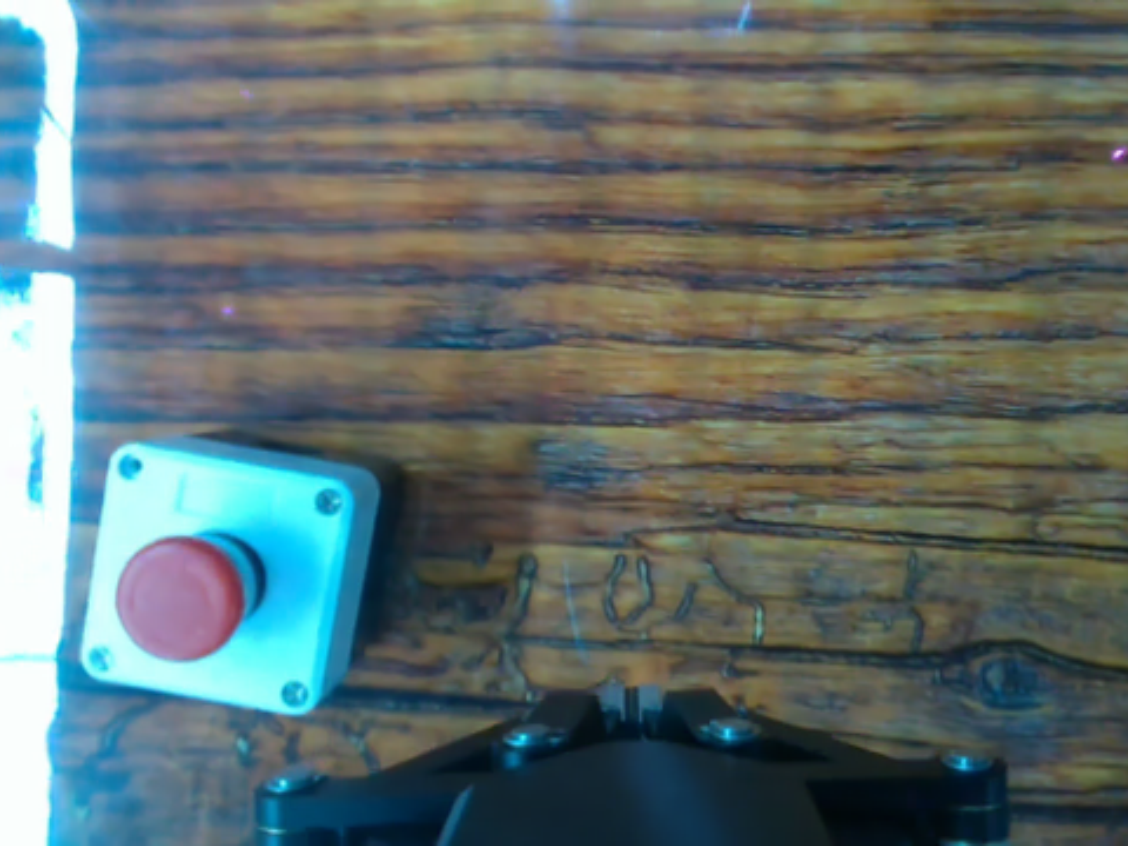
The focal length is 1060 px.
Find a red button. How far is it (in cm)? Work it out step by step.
Location: (182, 595)
Opposite edges: (118, 599), (245, 599)
Span in pixels = 245 - 118 = 127 px
True span: about 3.2 cm
Distance from the camera = focal length * true span / span in pixels = 1060 * 3.2 / 127 = 26.7 cm
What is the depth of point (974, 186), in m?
0.37
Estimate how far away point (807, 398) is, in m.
0.38
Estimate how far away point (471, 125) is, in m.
0.37
